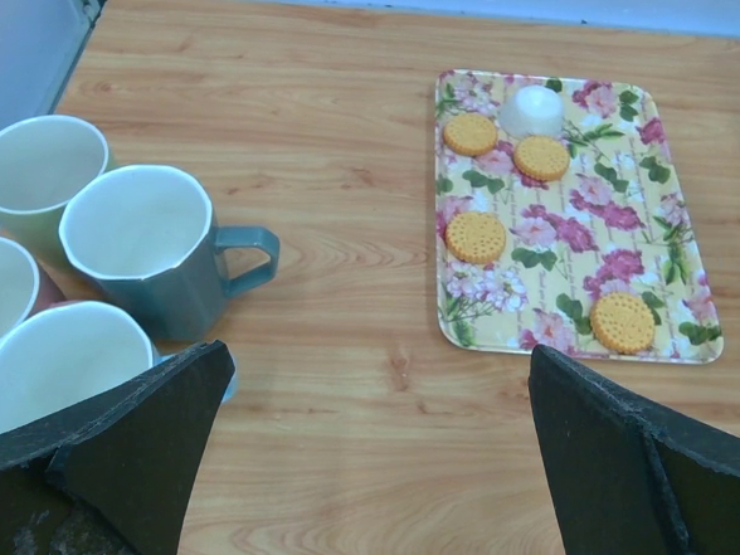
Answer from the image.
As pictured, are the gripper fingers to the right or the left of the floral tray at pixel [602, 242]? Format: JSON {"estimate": "left"}
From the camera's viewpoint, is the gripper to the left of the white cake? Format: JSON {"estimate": true}
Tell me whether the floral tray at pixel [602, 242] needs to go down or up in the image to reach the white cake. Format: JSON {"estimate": "up"}
